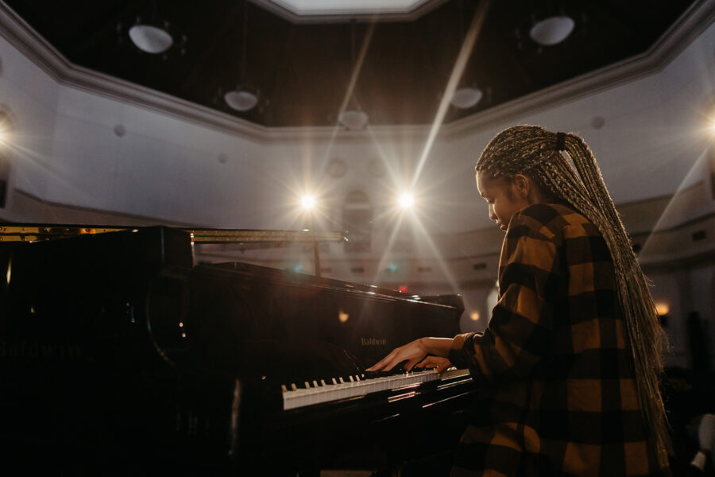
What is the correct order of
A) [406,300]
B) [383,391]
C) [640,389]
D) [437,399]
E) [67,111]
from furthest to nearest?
[67,111]
[406,300]
[437,399]
[383,391]
[640,389]

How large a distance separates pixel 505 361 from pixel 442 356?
13.2 inches

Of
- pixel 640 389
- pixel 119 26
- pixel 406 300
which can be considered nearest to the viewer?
pixel 640 389

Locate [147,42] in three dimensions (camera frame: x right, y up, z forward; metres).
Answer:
(-3.81, 3.55, 8.78)

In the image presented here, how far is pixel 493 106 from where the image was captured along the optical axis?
13.4 metres

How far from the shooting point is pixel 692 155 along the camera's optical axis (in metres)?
9.70

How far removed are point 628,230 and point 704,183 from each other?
1992mm

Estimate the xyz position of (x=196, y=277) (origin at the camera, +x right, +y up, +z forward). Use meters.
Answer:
(-0.54, -0.13, 1.62)

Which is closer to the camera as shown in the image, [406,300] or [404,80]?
[406,300]

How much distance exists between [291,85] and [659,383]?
12.2 meters

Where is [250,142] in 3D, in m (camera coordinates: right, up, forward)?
(-3.16, 2.83, 14.35)

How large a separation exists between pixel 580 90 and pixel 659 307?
546 cm

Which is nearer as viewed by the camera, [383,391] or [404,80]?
[383,391]

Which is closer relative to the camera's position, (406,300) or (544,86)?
(406,300)

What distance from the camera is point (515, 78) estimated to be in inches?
481

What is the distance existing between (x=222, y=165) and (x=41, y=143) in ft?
14.6

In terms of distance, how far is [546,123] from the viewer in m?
12.6

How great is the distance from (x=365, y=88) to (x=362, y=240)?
14.0 ft

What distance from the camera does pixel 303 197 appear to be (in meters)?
14.5

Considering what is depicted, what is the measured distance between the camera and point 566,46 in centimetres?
1087

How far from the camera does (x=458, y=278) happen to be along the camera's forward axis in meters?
13.4

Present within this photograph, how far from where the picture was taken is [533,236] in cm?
136

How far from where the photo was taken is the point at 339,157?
48.0ft
